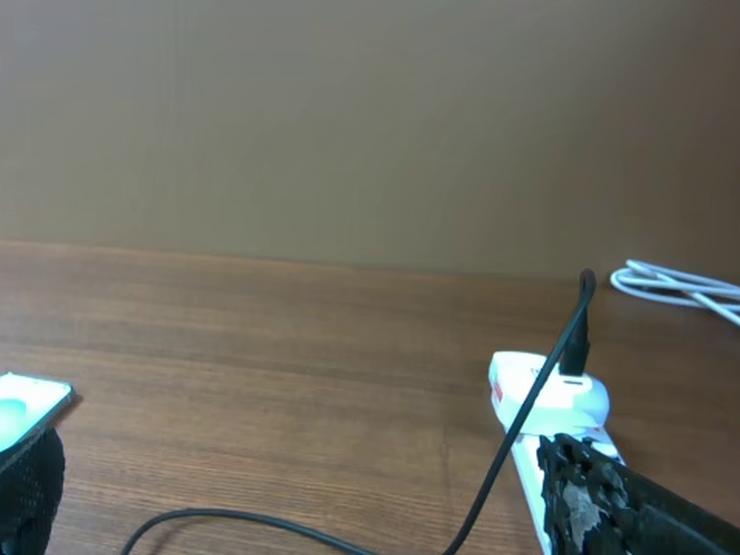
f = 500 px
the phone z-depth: 369 mm.
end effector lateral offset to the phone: Left by 213 mm.
